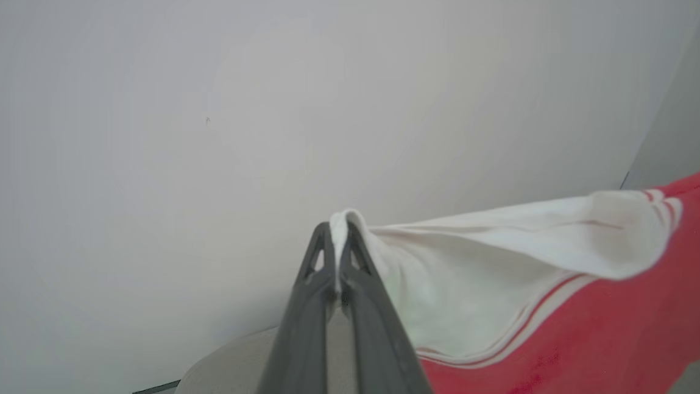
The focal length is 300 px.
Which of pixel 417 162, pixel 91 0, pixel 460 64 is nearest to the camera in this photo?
pixel 91 0

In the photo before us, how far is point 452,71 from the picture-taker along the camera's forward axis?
1.342 ft

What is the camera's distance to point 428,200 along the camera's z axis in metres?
0.543

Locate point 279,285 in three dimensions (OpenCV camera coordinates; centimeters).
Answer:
(-14.1, 17.8, 59.6)

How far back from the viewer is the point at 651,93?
50.7 centimetres

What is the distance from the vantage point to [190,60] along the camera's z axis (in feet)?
1.098

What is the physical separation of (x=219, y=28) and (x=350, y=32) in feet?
0.499

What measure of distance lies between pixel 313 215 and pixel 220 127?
20.6 centimetres

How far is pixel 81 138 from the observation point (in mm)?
354

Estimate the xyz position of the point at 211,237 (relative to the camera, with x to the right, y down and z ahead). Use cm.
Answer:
(-23.2, 6.8, 49.2)

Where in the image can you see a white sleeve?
[496, 261]

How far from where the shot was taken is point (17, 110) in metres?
0.314

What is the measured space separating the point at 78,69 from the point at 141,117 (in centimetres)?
8.0

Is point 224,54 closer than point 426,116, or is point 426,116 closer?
point 224,54

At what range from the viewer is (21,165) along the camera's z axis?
0.352 metres

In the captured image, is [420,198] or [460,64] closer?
[460,64]

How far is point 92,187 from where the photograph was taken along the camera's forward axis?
1.300 feet
